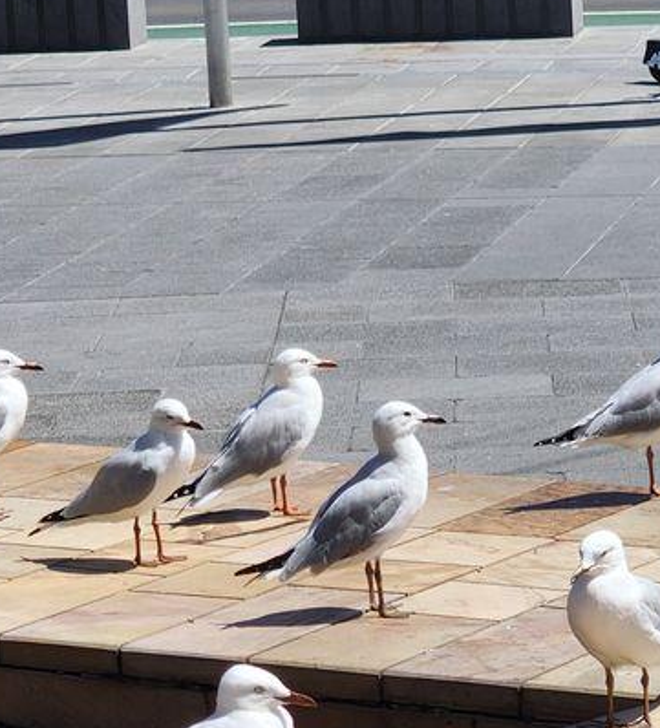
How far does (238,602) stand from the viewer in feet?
26.6

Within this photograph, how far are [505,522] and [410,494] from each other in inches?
55.1

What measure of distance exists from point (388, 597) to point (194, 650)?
820 millimetres

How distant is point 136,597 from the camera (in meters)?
8.25

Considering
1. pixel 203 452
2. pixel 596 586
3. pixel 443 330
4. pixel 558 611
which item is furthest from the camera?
pixel 443 330

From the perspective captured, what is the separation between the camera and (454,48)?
2261cm

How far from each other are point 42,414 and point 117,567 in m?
2.64

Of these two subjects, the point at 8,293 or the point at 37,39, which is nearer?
the point at 8,293

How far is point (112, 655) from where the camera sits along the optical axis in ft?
25.2

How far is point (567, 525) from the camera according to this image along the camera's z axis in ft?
29.0

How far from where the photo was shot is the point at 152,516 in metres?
8.71

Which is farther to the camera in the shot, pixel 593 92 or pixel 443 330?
pixel 593 92

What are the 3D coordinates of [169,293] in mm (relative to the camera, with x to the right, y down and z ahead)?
(-877, -384, 13433)

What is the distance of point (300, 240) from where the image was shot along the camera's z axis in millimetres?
14599

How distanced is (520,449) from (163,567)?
2.11 metres

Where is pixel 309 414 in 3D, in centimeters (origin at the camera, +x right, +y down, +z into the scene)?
(-7, 18, 868)

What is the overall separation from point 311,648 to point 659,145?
10071 millimetres

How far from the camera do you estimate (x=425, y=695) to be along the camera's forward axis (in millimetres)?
7192

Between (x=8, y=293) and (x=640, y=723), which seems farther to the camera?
(x=8, y=293)

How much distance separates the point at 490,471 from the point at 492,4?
44.2 ft

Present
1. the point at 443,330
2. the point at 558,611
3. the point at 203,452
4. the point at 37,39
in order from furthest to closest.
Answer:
the point at 37,39 → the point at 443,330 → the point at 203,452 → the point at 558,611

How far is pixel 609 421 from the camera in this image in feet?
29.0

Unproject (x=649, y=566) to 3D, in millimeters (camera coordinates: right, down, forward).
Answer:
(1080, 682, 8270)
